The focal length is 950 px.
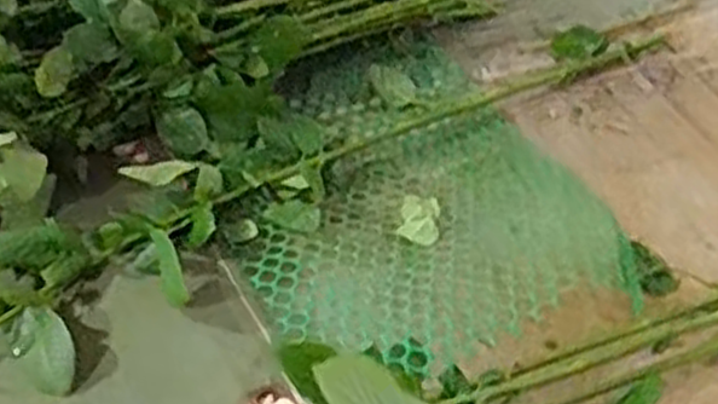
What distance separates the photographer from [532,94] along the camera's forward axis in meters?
0.903

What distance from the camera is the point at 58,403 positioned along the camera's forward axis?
61.9 cm

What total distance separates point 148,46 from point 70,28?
0.212 ft

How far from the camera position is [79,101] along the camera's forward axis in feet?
2.477

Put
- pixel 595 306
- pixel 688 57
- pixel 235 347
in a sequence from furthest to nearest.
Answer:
pixel 688 57 > pixel 595 306 > pixel 235 347

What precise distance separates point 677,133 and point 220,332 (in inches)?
18.89

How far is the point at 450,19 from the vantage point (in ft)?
3.110

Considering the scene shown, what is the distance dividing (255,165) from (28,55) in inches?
8.18

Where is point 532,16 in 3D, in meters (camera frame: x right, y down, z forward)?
(0.176, -0.189, 0.972)

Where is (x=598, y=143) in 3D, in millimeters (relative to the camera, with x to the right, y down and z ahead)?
(216, -53, 872)

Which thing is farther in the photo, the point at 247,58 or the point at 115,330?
the point at 247,58

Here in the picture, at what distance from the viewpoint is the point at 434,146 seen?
33.56 inches

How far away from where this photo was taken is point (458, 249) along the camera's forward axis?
2.384ft

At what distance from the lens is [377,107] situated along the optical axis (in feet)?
2.857

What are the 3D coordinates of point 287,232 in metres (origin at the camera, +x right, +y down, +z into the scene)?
(-0.057, 0.024, 0.743)

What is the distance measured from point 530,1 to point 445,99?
0.173m

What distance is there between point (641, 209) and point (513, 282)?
19.2cm

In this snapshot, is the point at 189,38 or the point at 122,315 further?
the point at 189,38

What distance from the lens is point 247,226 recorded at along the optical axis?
29.03 inches

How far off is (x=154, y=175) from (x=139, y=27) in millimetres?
131

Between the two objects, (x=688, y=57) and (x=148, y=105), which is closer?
(x=148, y=105)

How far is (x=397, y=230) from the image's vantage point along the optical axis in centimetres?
75.0

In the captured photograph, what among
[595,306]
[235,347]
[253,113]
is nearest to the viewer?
[235,347]
